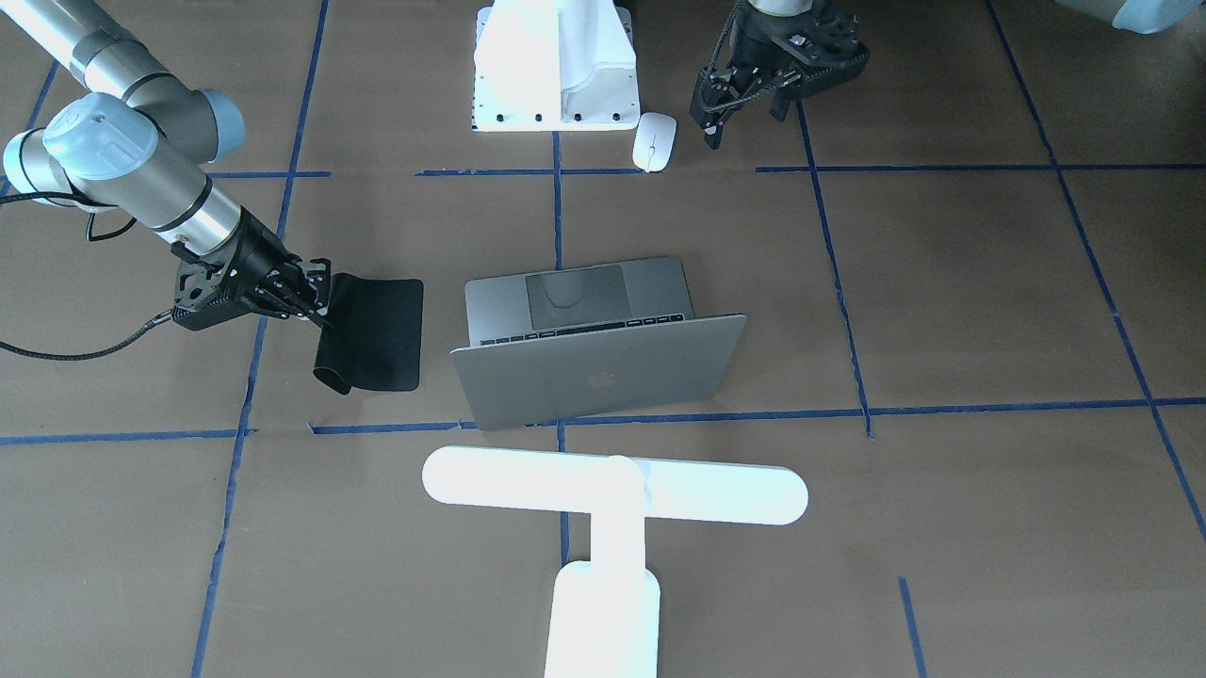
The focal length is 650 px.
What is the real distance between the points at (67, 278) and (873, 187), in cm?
116.6
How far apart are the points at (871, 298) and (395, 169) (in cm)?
72.8
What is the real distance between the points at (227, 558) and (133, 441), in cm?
20.5
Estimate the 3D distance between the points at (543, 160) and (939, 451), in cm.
69.9
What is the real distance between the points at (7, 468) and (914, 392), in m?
1.142
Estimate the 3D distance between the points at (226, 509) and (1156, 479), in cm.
116.7
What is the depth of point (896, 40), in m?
1.141
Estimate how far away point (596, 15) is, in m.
0.968
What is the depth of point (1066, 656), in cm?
74.9
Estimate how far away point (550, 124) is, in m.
1.014
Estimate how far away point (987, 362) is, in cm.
89.4
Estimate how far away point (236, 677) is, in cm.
70.4
